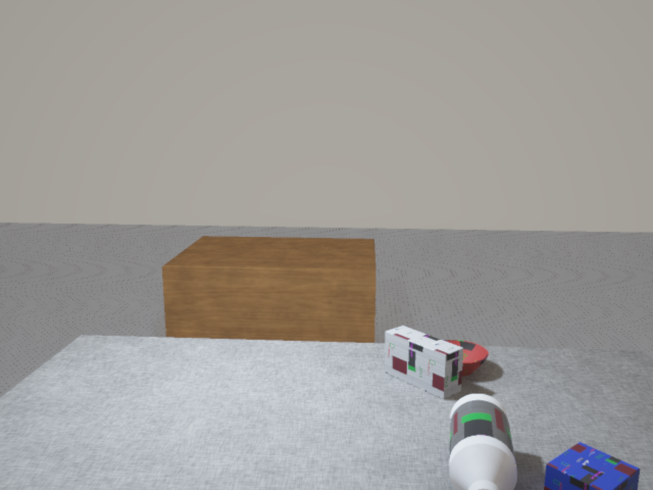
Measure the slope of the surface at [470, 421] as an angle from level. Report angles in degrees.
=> 22 deg.
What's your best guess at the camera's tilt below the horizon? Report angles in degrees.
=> 13 deg.
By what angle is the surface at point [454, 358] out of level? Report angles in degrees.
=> 90 deg.
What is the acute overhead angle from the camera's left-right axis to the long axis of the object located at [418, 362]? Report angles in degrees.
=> 50 deg.
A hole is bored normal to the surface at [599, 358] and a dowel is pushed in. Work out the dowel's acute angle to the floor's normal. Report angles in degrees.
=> 0 deg.
